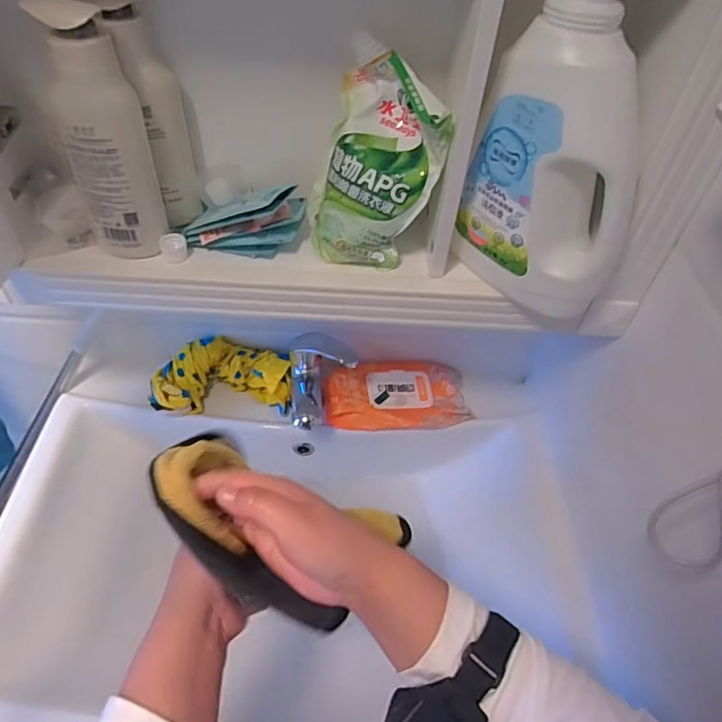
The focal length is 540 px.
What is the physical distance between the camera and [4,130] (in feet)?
1.60

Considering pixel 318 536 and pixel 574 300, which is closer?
pixel 318 536

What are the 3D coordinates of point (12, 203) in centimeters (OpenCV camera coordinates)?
(-35.0, -15.9, 54.7)

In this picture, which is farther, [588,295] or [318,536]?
[588,295]

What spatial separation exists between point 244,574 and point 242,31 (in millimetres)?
539

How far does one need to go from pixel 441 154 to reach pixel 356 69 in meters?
0.11

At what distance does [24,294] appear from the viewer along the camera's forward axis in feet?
1.88

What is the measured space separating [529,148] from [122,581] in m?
0.72

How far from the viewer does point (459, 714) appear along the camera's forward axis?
345mm

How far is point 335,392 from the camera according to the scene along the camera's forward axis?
0.82 m

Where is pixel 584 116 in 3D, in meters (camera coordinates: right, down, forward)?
(0.176, -0.193, 0.415)

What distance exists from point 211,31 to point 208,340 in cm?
41.0

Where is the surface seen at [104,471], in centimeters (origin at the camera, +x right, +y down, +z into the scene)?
(-36.3, 15.6, 78.7)

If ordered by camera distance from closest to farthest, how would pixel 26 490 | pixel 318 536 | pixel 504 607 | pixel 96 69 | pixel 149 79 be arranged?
1. pixel 318 536
2. pixel 96 69
3. pixel 149 79
4. pixel 26 490
5. pixel 504 607

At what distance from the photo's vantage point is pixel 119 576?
745 mm

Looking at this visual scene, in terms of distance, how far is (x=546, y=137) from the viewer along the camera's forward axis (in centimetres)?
42.8

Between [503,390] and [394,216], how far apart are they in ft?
1.68

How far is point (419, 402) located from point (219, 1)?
1.872 feet

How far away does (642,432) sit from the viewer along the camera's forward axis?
1.954 feet

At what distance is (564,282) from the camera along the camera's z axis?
1.627 ft

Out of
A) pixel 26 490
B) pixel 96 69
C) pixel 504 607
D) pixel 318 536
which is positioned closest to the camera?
pixel 318 536

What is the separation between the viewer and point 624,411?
0.63 m

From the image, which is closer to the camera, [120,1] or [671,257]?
[120,1]
